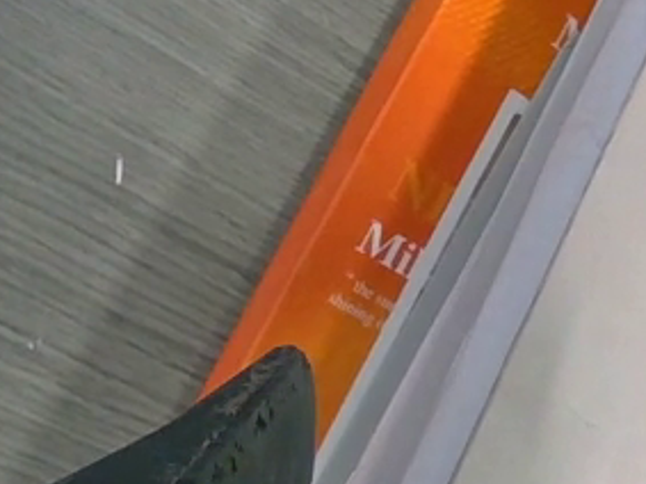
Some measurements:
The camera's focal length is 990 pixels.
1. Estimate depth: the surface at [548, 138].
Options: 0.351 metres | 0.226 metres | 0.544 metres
0.226 metres
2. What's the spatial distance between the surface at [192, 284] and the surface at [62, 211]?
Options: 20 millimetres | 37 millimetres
37 millimetres
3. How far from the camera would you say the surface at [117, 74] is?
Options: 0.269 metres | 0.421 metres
0.269 metres
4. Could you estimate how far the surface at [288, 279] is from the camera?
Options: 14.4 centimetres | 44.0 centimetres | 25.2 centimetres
25.2 centimetres
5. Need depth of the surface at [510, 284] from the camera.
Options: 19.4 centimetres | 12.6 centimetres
19.4 centimetres
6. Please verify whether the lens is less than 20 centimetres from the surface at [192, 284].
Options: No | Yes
No
